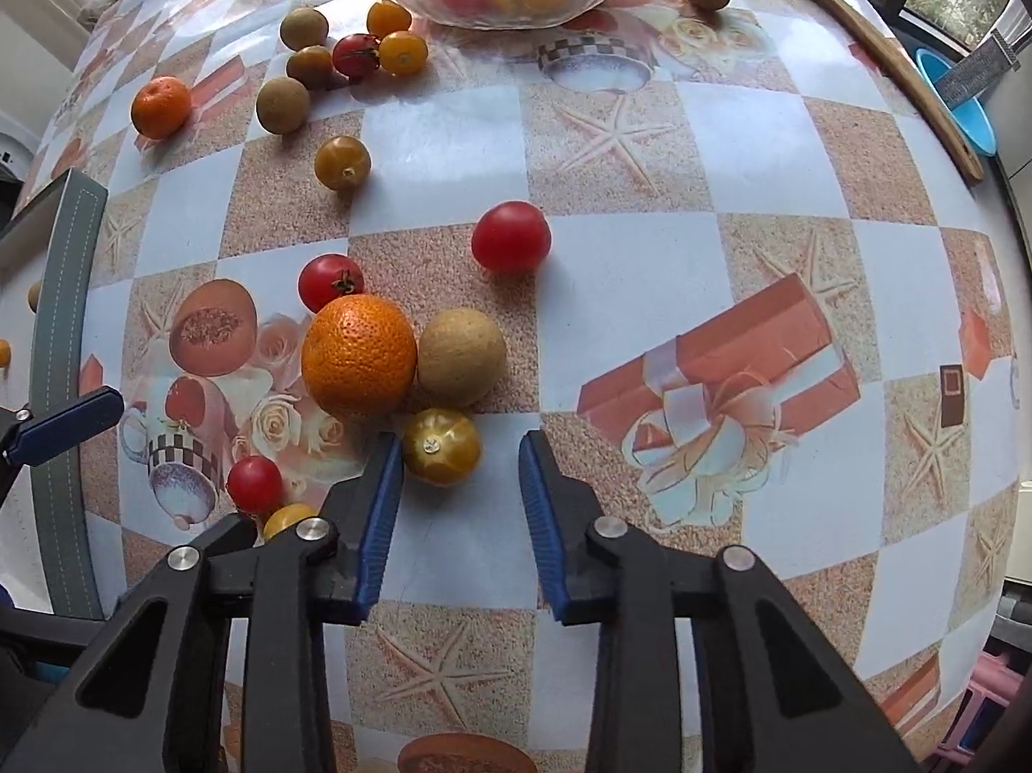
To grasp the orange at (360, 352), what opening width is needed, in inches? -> My estimate is 1.3 inches.
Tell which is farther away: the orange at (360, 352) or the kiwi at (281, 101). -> the kiwi
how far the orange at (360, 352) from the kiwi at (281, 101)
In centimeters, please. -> approx 12.6 centimeters
